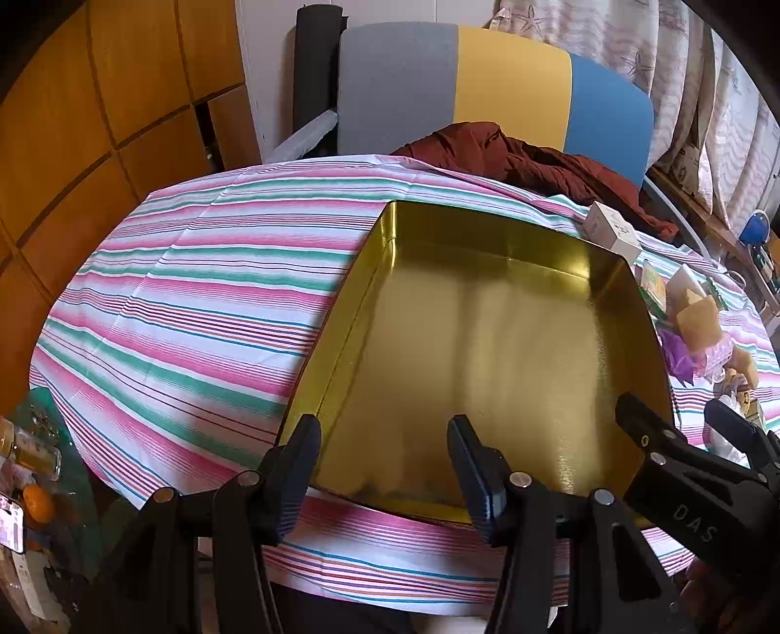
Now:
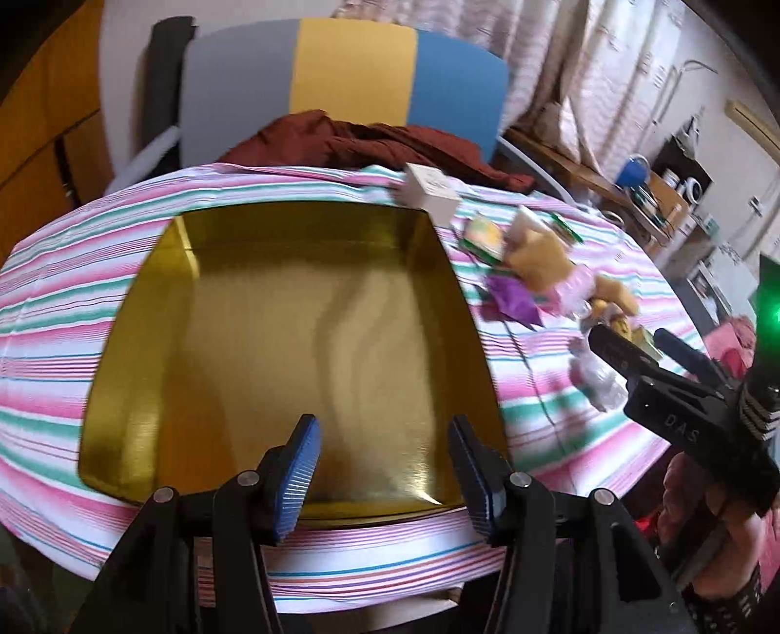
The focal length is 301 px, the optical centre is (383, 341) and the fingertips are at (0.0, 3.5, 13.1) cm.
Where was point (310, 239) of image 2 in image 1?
[502, 254]
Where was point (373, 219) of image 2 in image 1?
[570, 251]
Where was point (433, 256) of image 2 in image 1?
[625, 302]
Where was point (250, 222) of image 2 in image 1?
[452, 226]
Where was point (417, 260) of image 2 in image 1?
[605, 300]
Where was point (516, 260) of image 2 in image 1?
[682, 319]
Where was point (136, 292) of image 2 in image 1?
[354, 269]
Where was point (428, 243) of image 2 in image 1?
[621, 288]
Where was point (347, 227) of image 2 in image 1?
[544, 253]
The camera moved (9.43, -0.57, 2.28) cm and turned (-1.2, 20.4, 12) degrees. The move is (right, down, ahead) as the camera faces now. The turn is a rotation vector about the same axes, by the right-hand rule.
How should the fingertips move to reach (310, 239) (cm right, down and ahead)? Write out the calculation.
In image 1: (502, 254)
Lens distortion: too large to triangulate
Estimated depth ≈ 30.3 cm
Right of the camera ≈ -7.8 cm
Down from the camera ≈ -10.9 cm
Offset = (right, down, depth) - fingertips = (-7.8, -10.9, 30.3) - (0.0, 3.5, 13.1) = (-7.8, -14.4, 17.2) cm
Would the fingertips close on that exact spot? no
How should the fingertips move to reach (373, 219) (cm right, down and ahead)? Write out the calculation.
In image 1: (570, 251)
Lens distortion: too large to triangulate
Estimated depth ≈ 29.2 cm
Right of the camera ≈ -1.1 cm
Down from the camera ≈ -12.6 cm
Offset = (right, down, depth) - fingertips = (-1.1, -12.6, 29.2) - (0.0, 3.5, 13.1) = (-1.1, -16.1, 16.1) cm
Would the fingertips close on that exact spot? no
